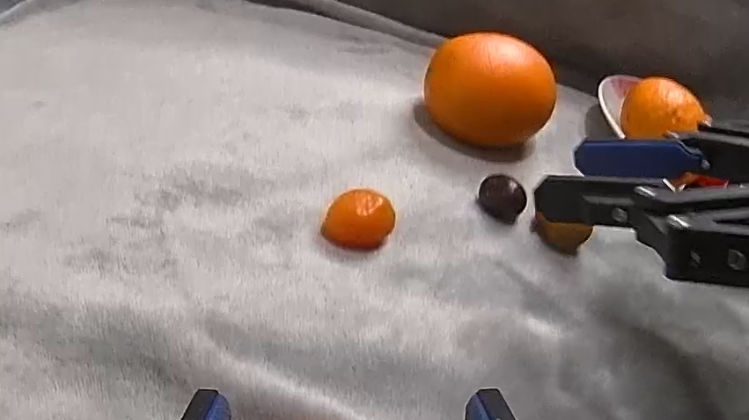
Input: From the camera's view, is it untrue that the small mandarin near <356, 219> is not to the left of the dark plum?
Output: Yes.
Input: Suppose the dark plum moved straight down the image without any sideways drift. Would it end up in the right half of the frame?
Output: Yes.
